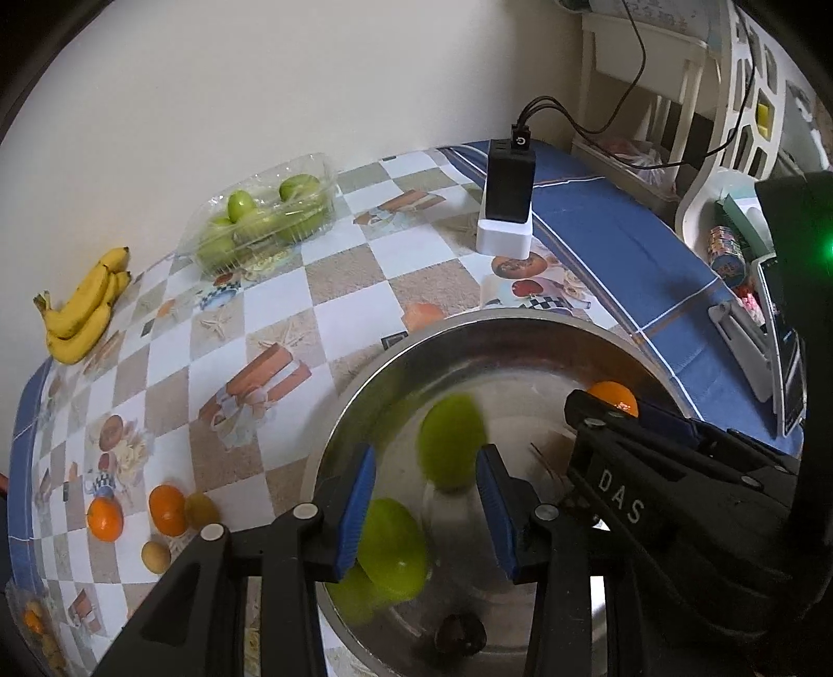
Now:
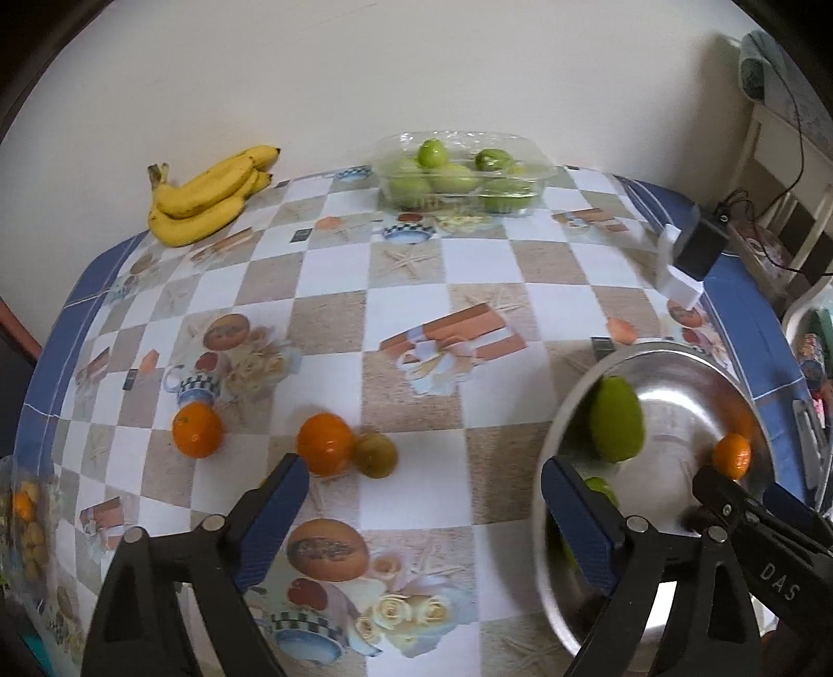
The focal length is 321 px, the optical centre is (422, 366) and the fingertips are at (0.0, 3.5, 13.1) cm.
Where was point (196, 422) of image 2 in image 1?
[99, 514]
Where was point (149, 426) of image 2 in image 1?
[84, 525]
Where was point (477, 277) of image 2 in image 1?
[271, 318]
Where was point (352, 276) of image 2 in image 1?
[179, 355]
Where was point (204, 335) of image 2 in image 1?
[99, 439]
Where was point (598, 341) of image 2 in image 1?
[390, 340]
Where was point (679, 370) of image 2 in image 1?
[491, 339]
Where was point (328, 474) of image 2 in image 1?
[179, 533]
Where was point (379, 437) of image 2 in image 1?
[197, 497]
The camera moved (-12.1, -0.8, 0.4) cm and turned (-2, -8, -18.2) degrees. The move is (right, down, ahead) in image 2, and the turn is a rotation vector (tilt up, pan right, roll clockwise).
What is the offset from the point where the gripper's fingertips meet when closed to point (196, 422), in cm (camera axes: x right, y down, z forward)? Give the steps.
Same point in image 1: (99, 514)
Lens distortion: too large to triangulate
Depth ≈ 17.6 cm
Right of the camera ≈ -15.3 cm
Down from the camera ≈ 3.8 cm
From the fingertips = (right, down, depth) - fingertips = (-15.3, 3.8, 17.6) - (0.0, 3.5, 13.1) = (-15.3, 0.3, 4.5) cm
Between the fingers? no
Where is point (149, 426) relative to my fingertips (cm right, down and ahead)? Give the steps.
Same point in image 1: (84, 525)
Lens distortion: too large to triangulate
Depth ≈ 20.5 cm
Right of the camera ≈ -24.4 cm
Down from the camera ≈ 5.3 cm
From the fingertips = (right, down, depth) - fingertips = (-24.4, 5.3, 20.5) - (0.0, 3.5, 13.1) = (-24.4, 1.8, 7.4) cm
Between the fingers? no
